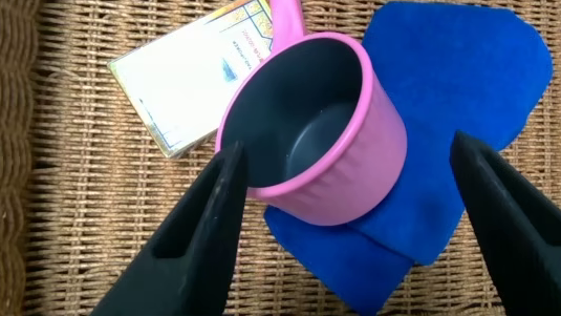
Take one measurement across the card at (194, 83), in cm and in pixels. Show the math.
Actual span ≈ 8.5 cm
Endpoints: (137, 112), (271, 46)
Apparent span = √((271 − 137)² + (112 − 46)²) = 149 px
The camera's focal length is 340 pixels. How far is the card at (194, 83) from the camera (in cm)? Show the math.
Depth = focal length × actual span / apparent span = 340 × 8.5 / 149 = 19.4 cm
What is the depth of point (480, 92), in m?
0.186
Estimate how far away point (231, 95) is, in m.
0.199
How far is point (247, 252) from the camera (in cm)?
21.1
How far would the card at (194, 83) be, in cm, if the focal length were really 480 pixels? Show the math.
Depth = focal length × actual span / apparent span = 480 × 8.5 / 149 = 27.4 cm
